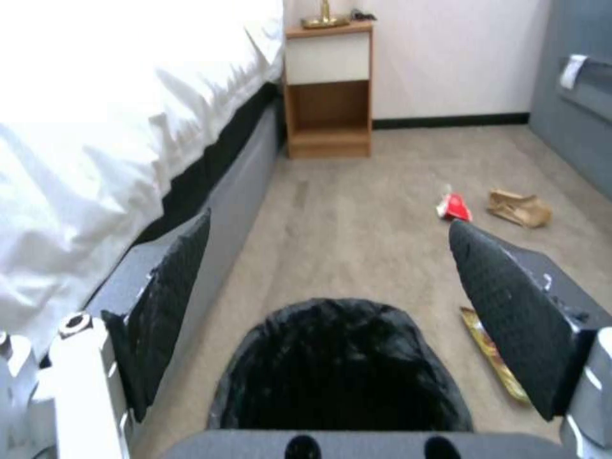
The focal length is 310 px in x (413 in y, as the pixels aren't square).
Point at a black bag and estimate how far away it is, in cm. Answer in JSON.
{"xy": [328, 364], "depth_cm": 42.5}
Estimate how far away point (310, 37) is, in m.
1.31
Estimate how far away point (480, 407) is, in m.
0.59
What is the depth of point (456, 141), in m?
1.52
